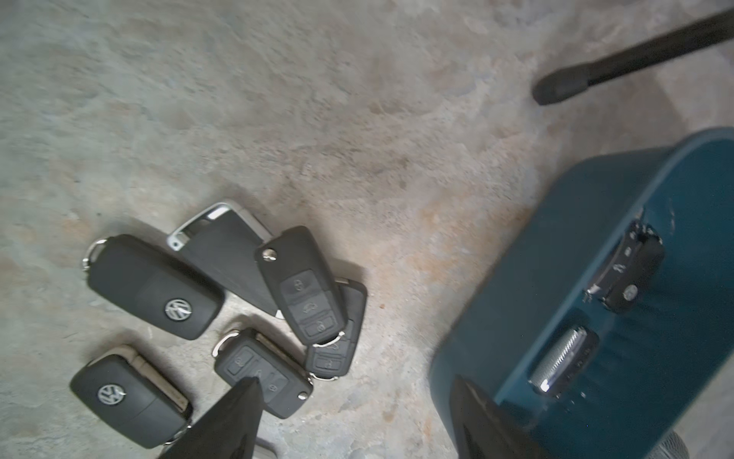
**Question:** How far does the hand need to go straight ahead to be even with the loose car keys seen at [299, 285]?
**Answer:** Roughly 4.9 centimetres ahead of the tips.

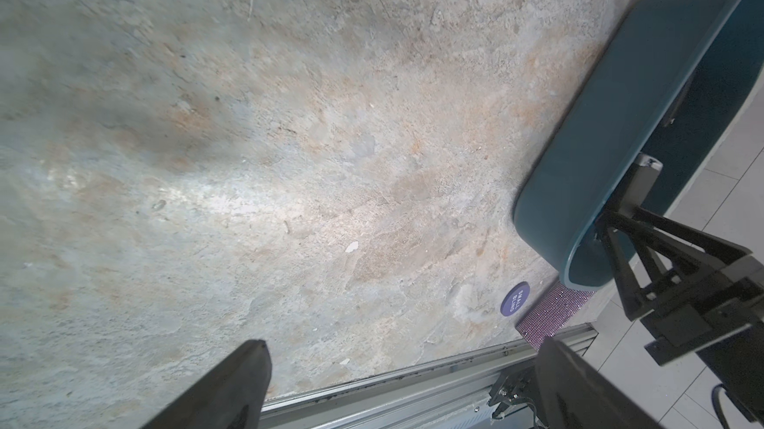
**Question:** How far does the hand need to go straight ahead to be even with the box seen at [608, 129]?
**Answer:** Roughly 14.4 centimetres ahead of the tips.

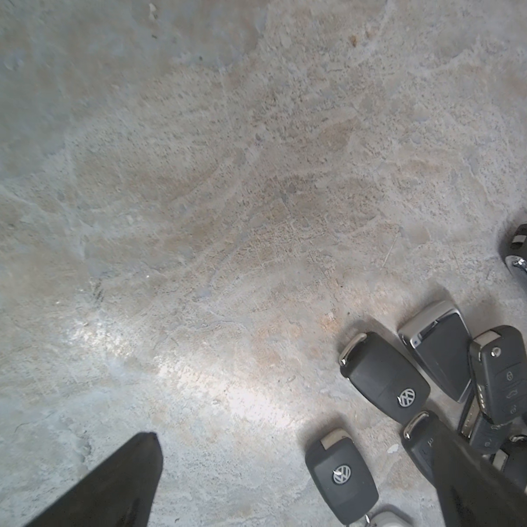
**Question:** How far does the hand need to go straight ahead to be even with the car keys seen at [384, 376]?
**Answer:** Roughly 6.9 centimetres ahead of the tips.

